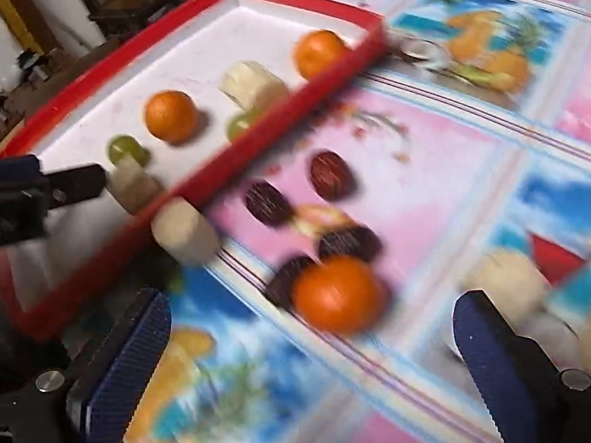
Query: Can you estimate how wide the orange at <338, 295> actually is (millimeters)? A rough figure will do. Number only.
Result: 33
